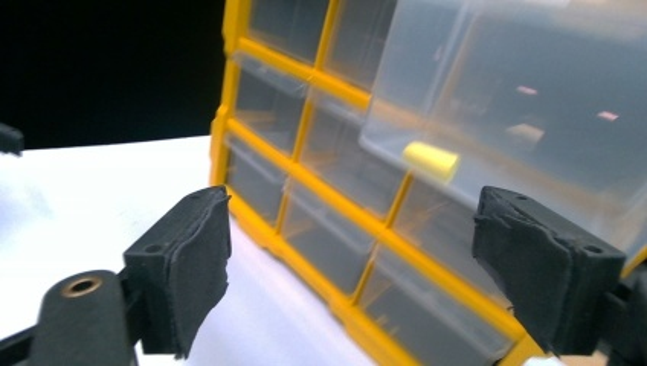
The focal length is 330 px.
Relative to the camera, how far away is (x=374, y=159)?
0.28m

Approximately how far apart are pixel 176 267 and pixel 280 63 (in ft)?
0.96

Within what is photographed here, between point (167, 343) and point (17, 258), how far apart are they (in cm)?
34.1

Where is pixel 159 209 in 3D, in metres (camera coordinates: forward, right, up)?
(0.411, -0.203, -0.034)

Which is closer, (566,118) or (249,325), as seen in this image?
(566,118)

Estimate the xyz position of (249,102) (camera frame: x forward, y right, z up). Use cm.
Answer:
(38.0, -8.4, 9.1)

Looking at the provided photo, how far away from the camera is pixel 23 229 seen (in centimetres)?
33.2

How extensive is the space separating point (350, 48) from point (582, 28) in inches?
6.32

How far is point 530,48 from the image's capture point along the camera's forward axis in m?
0.17

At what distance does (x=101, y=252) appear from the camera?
33.2 centimetres

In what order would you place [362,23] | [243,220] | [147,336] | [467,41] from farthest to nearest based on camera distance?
1. [243,220]
2. [362,23]
3. [467,41]
4. [147,336]

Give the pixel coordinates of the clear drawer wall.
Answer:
(534,98)

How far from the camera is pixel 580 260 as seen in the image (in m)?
0.07

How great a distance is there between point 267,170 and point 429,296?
0.676ft

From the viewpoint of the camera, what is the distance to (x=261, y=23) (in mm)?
345

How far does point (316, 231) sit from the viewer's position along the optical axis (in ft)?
1.12

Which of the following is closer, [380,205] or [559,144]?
[559,144]

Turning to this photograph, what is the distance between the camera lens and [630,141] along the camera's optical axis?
5.96 inches
